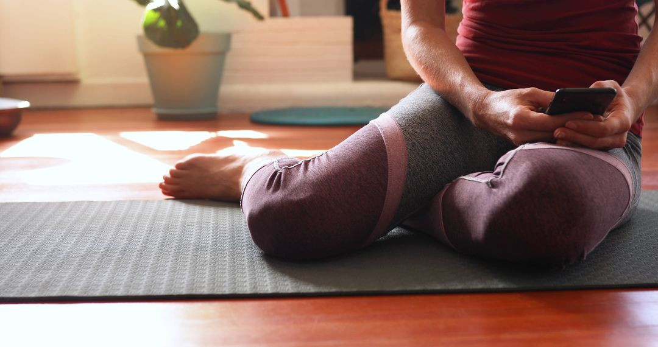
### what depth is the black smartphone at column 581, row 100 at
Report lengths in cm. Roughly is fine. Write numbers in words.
one hundred eighty-nine centimetres

